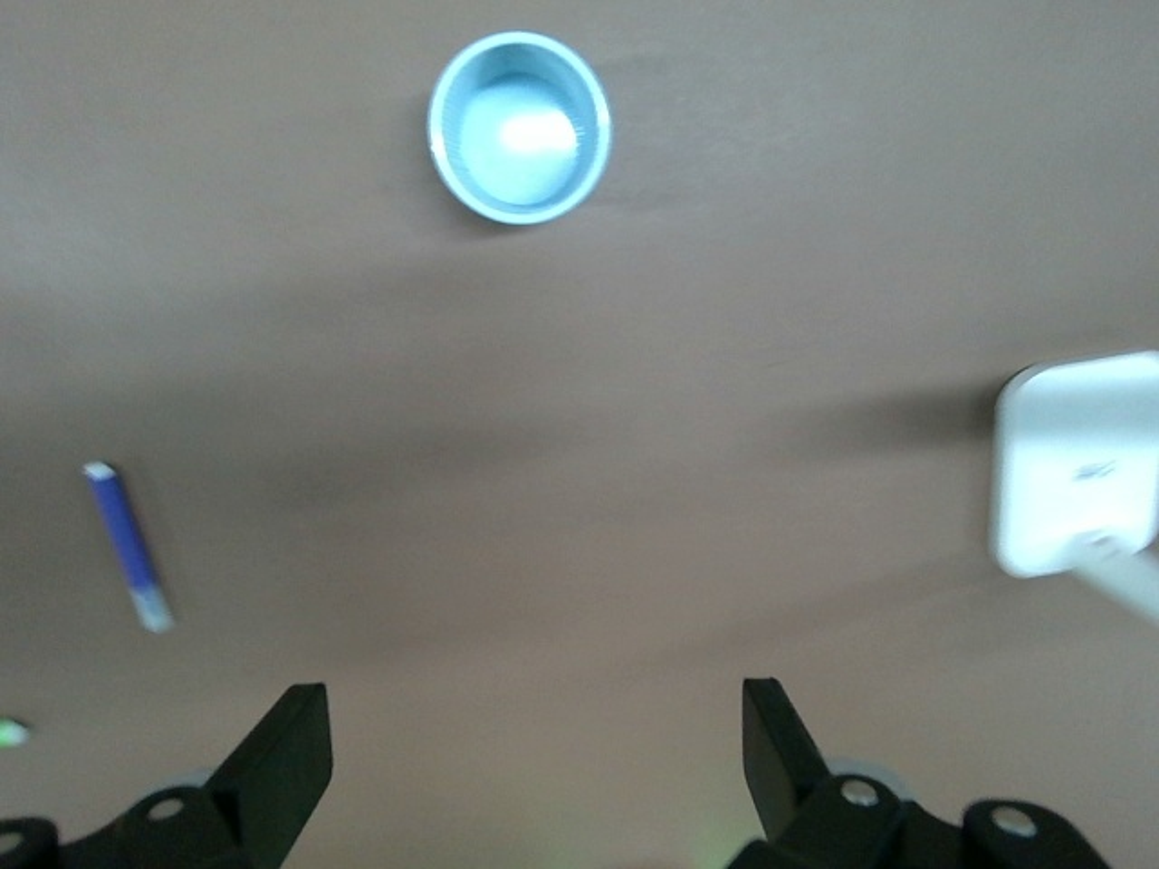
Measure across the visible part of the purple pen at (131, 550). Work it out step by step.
Physical size ≈ 13.9 cm
Edges: (98, 461), (161, 631)
Apparent size = √((161 − 98)² + (631 − 461)²) = 181 px
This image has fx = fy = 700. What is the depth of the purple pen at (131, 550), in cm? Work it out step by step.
Distance from the camera = focal length × physical size / apparent size = 700 × 13.9 / 181 = 53.8 cm
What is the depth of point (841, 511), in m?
0.54
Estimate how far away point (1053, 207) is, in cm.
47.2
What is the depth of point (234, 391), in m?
0.48
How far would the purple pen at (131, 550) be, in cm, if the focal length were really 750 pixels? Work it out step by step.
Distance from the camera = focal length × physical size / apparent size = 750 × 13.9 / 181 = 57.6 cm
